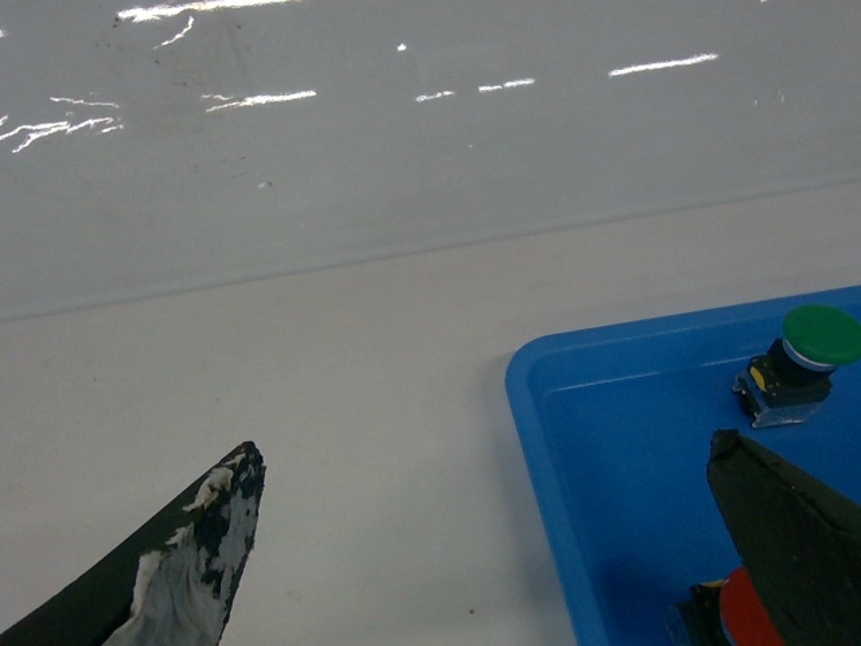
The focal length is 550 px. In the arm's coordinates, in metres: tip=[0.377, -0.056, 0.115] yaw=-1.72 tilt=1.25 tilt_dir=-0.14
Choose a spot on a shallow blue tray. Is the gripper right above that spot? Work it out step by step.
Shallow blue tray: at (620, 404)
Where the gripper would land: below the image
Error right in the image ≈ 0.094 m
Error up in the image ≈ 0.141 m
Image right, in the arm's axes = (cos(yaw), sin(yaw)) = (cos(-1.72), sin(-1.72)) = (-0.149, -0.989)
Image up, in the arm's axes = (-sin(yaw), cos(yaw)) = (0.989, -0.149)
Move = error right × image right + error up × image up = 0.094 × (-0.149, -0.989) + 0.141 × (0.989, -0.149) = (0.125, -0.114) m
Goal = tip + move = (0.377, -0.056) + (0.125, -0.114) = (0.502, -0.170) m
Length of the move = √(0.125² + (-0.114)²) = 0.169 m
Lined up (within 0.02 m)? 0.169 ≥ 0.02, so no
